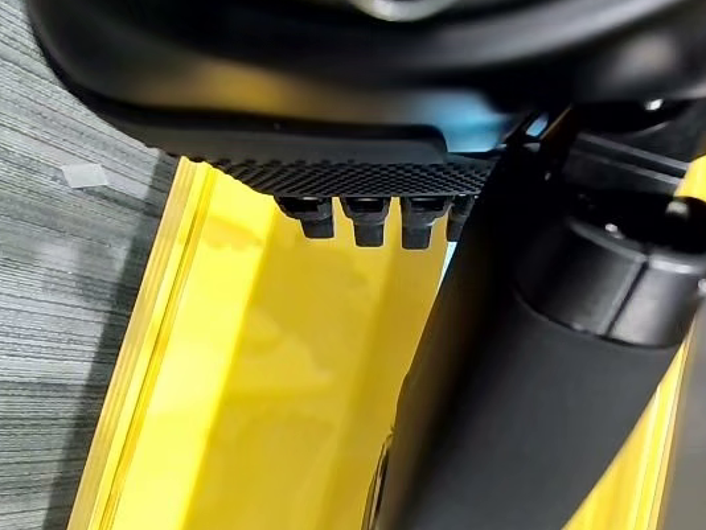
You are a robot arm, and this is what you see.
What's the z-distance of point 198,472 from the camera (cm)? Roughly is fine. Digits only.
44
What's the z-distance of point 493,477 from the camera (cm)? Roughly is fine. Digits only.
8
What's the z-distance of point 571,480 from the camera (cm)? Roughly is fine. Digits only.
8
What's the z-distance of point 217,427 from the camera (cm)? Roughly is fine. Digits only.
45
